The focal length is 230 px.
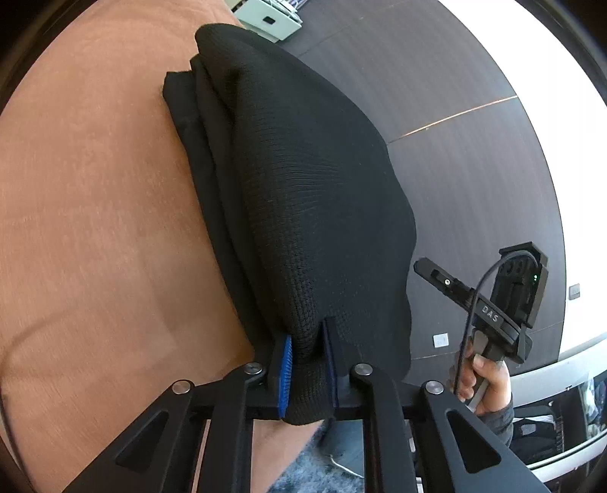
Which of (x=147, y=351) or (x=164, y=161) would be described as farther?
(x=164, y=161)

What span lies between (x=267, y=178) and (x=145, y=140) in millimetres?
118

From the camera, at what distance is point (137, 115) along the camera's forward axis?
127mm

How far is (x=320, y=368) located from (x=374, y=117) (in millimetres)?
1051

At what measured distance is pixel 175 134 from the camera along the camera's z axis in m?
0.15

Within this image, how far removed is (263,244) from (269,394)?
0.07 meters

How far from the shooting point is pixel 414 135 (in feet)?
2.61

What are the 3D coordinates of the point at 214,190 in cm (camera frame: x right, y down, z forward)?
(-6.5, -5.2, 15.4)

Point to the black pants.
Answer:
(296,197)

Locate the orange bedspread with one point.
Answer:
(95, 209)

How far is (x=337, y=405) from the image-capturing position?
0.06 m

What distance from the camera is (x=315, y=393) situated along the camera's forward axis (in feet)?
0.36

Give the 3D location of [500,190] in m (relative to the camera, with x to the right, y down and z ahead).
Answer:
(0.798, -0.298, 0.675)

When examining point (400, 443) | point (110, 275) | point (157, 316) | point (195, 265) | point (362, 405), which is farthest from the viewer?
point (195, 265)

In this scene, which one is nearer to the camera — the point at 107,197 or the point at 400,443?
the point at 400,443

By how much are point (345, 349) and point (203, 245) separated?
0.13 metres

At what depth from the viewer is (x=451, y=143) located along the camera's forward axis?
0.72 meters

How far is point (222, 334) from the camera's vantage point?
0.16 meters

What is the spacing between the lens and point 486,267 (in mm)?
807
